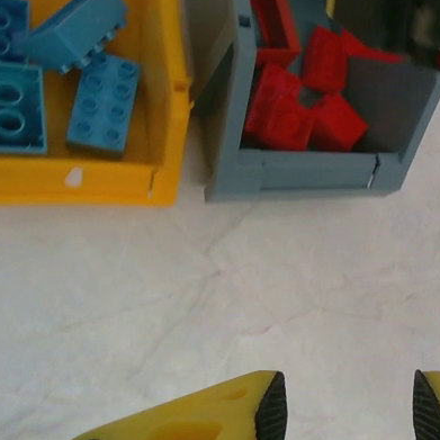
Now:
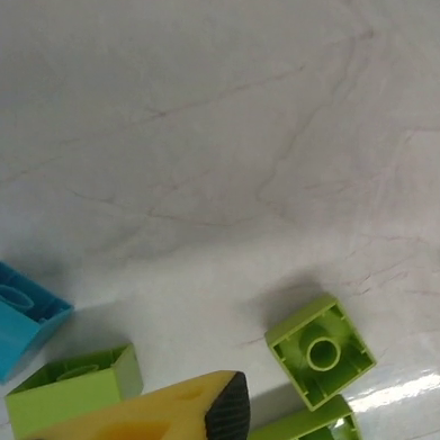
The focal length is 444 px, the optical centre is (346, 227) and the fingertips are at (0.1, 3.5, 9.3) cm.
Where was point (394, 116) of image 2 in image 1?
[229, 326]
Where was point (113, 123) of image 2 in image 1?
[29, 334]
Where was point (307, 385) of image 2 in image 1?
out of view
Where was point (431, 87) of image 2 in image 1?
[255, 306]
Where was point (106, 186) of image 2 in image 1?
[16, 379]
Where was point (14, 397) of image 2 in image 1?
out of view
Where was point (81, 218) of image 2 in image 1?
out of view
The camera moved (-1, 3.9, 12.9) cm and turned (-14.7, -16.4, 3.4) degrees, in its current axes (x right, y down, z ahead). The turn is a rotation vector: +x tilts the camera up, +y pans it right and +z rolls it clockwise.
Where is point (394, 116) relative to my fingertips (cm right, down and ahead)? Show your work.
Match in image 1: (229, 326)
Lens distortion: small
Without the rotation = (229, 326) rotated by (14.7, 16.4, -3.4) degrees = (363, 211)
Shift in y = 211 - 116 = 95 px
Pixels from centre = 211 - 227 = -16 px
Depth = (focal length * move down - pixels from centre * move ahead) / shift = (444 * 3.9 - (-16) * 12.9) / 95 = (1731.6 - (-206.4)) / 95 = 1938 / 95 = 20.4 cm
Right of the camera = (x - centre x) * depth / focal length = (394 - 346) * 20.4 / 444 = 2.2 cm
Down from the camera = (y - centre y) * depth / focal length = (116 - 227) * 20.4 / 444 = -5.1 cm
Offset = (right, down, depth) - fingertips = (2.2, -5.1, 20.4) - (0.1, 3.5, 9.3) = (2.1, -8.6, 11.1) cm
Would closing now pinch that exact spot? no
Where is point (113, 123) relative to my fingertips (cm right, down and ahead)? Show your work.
Match in image 1: (29, 334)
Lens distortion: small
Without the rotation = (29, 334) rotated by (14.7, 16.4, -3.4) degrees = (201, 223)
Shift in y = 223 - 123 = 100 px
Pixels from centre = 223 - 227 = -4 px
Depth = (focal length * move down - pixels from centre * move ahead) / shift = (444 * 3.9 - (-4) * 12.9) / 100 = (1731.6 - (-51.6)) / 100 = 1783.2 / 100 = 17.8 cm
Right of the camera: about -9.5 cm
Down from the camera: about -4.2 cm
Offset = (right, down, depth) - fingertips = (-9.5, -4.2, 17.8) - (0.1, 3.5, 9.3) = (-9.6, -7.7, 8.5) cm
Would closing now pinch that exact spot? no
